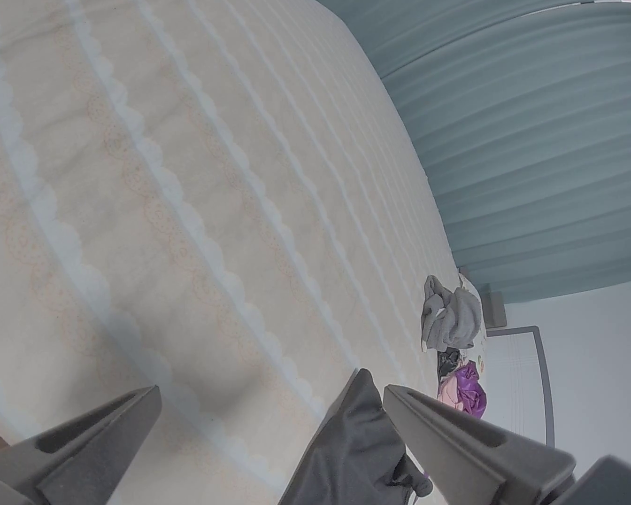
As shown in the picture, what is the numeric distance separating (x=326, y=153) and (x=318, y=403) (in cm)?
30.6

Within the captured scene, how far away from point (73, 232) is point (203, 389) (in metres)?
0.12

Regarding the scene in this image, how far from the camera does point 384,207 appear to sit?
46.8 cm

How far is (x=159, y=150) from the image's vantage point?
0.465 ft

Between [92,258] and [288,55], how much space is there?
0.41 m

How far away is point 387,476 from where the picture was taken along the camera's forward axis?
255 millimetres

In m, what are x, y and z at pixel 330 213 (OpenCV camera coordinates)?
(0.019, -0.047, 0.297)

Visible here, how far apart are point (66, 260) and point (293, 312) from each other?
6.72 inches

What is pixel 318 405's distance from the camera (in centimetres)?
20.6

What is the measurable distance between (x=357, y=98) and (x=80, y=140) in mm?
611

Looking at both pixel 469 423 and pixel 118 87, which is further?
pixel 118 87

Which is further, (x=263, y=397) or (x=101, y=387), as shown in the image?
(x=263, y=397)

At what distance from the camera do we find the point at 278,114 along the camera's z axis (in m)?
0.27

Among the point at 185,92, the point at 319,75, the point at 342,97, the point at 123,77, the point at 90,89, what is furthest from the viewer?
the point at 342,97

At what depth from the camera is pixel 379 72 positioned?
1.28 metres

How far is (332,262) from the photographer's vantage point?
27.6 centimetres

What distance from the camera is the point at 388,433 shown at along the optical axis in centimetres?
26.4

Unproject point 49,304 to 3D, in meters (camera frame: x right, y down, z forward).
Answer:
(-0.127, 0.022, 0.073)

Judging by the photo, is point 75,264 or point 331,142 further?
point 331,142

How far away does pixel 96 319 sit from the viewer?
9.1 centimetres

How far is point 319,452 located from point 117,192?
264mm

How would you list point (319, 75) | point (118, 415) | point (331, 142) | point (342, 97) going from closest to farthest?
1. point (118, 415)
2. point (331, 142)
3. point (319, 75)
4. point (342, 97)

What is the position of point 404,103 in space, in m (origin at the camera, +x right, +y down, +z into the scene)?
(0.548, -0.874, 1.316)
